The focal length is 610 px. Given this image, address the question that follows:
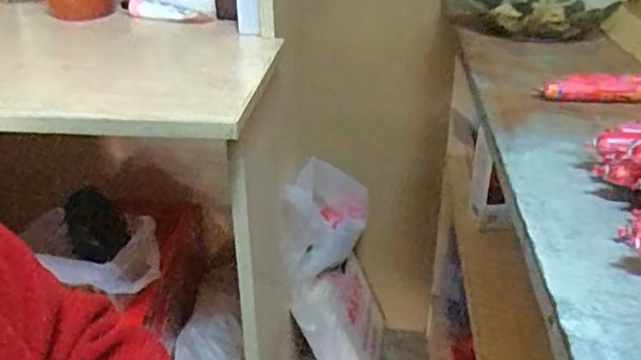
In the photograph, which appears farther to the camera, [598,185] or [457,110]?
[457,110]

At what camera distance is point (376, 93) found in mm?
1223

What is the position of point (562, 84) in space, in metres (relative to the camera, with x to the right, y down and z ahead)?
(0.242, -0.096, 0.610)

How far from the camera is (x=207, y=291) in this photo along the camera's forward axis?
1.239 meters

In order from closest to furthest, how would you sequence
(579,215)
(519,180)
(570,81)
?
(579,215)
(519,180)
(570,81)

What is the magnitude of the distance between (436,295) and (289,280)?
41.6cm

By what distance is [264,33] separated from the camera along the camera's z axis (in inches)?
33.55

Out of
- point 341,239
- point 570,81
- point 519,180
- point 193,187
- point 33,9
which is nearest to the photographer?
point 519,180

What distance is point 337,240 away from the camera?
3.858 feet

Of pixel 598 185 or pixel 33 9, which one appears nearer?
pixel 598 185

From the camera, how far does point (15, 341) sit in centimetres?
24.3

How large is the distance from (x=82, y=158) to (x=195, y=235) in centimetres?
28.8

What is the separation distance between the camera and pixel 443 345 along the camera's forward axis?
1.429 metres

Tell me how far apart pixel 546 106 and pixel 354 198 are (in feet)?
2.046

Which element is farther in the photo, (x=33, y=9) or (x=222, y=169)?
(x=222, y=169)

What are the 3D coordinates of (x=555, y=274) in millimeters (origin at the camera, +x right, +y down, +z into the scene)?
(137, 55, 355)

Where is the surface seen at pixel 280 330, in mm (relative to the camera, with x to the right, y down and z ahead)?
(-74, 284, 1148)

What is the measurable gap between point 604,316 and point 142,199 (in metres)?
1.121

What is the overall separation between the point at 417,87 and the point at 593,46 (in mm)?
404

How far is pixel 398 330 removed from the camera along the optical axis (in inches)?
58.99

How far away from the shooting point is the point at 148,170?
1.306m

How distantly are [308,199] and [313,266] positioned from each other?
0.463 feet

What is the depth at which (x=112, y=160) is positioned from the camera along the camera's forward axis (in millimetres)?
1302
